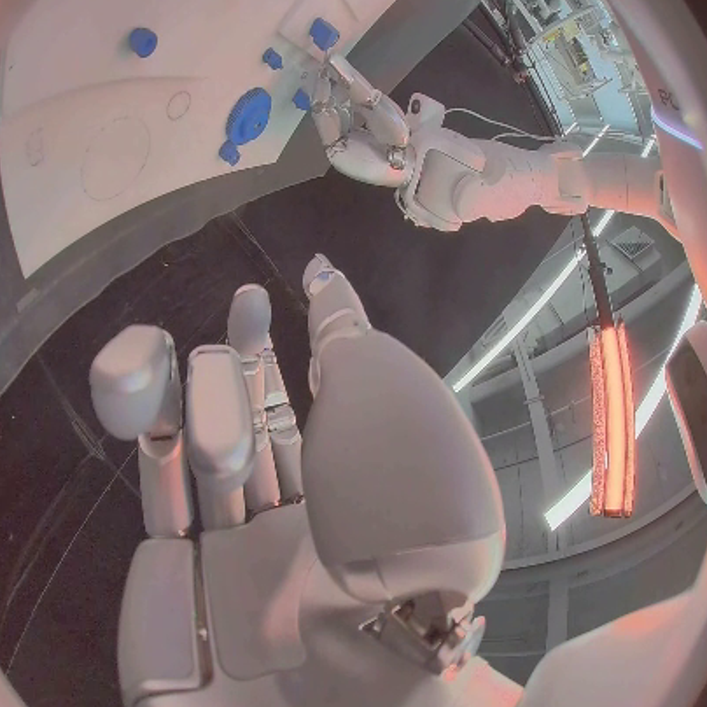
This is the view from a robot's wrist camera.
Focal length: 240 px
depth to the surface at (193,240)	63 cm.
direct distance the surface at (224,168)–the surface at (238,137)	6 cm.
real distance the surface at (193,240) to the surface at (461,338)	132 cm.
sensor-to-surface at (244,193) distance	35 cm.
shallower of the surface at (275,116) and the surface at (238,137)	The surface at (238,137).
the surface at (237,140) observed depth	20 cm.
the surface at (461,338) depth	127 cm.
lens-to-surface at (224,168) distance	25 cm.
